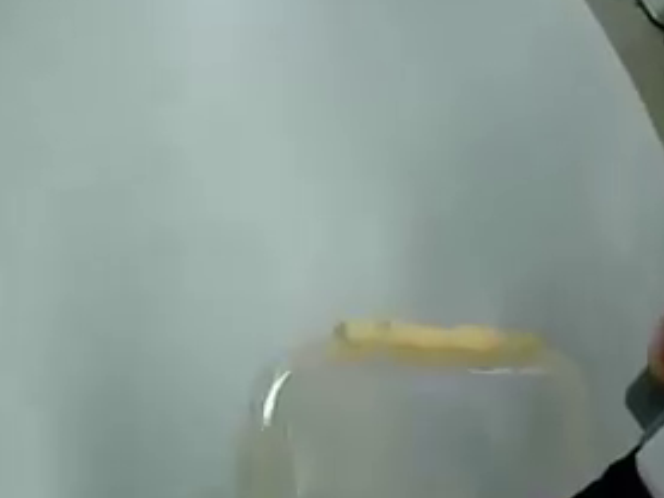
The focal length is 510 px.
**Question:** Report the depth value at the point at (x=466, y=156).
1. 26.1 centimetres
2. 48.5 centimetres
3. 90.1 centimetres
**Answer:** 1

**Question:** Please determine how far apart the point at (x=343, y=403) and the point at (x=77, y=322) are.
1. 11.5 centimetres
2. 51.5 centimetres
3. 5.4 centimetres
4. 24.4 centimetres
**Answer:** 1

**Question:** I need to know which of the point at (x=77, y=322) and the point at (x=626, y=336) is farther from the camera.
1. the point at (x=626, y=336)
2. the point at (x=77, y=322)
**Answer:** 1

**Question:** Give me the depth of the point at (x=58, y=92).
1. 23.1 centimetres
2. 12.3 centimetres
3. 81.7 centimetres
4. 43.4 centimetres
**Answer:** 1

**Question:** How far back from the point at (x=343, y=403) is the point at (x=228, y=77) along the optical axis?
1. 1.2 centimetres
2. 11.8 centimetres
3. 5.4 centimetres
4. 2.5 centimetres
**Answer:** 3

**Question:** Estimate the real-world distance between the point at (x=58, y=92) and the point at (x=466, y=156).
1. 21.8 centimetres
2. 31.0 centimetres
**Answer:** 1

